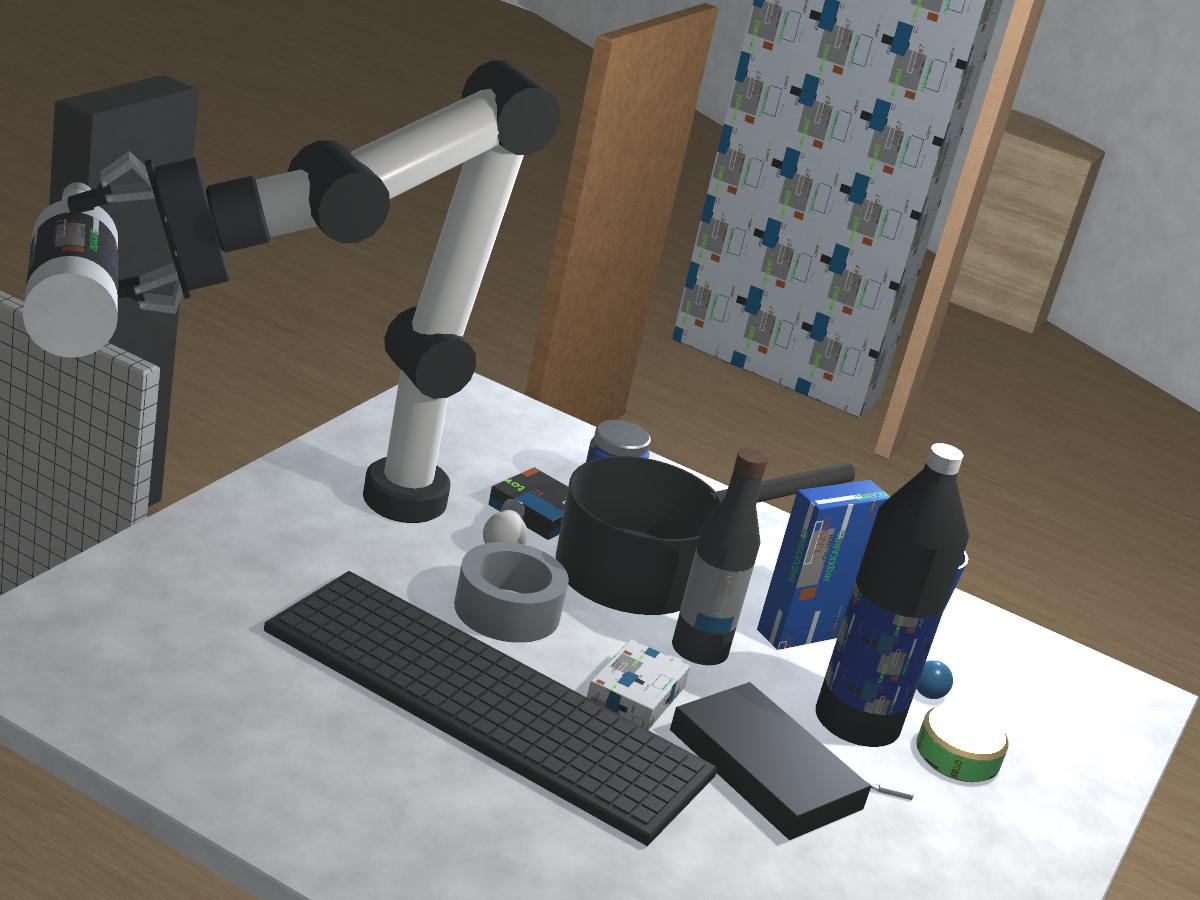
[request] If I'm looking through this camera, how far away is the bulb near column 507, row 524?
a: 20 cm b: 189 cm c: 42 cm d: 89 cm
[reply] b: 189 cm
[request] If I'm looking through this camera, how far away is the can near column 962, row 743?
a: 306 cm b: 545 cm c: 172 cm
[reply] c: 172 cm
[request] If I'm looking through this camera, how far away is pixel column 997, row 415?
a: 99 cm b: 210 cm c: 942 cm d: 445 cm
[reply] d: 445 cm
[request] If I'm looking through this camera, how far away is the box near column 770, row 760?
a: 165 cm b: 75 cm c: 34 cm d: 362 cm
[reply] a: 165 cm
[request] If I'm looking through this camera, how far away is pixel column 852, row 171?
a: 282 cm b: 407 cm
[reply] b: 407 cm
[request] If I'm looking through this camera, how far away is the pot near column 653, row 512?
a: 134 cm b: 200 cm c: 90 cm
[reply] b: 200 cm
